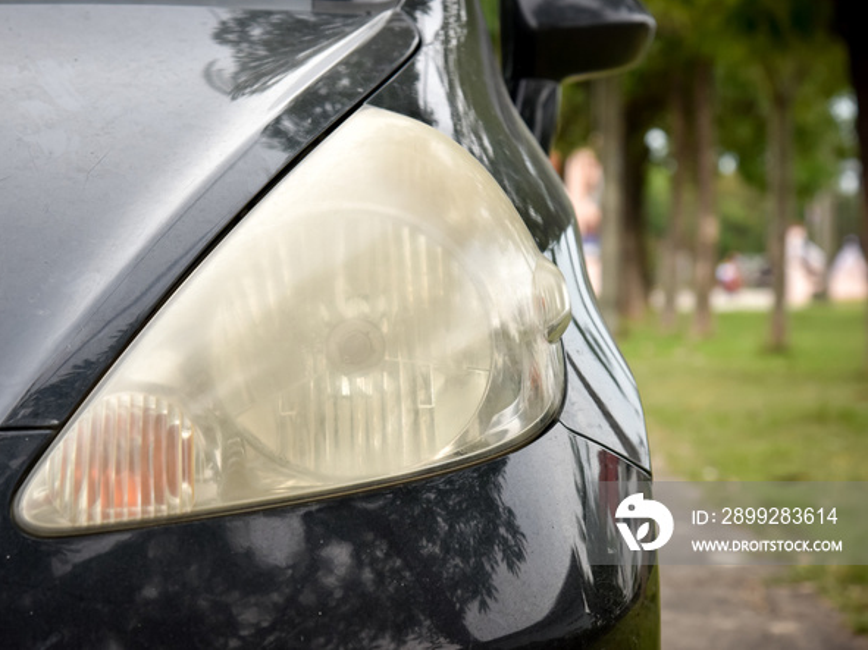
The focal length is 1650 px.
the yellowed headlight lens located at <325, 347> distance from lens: 4 feet
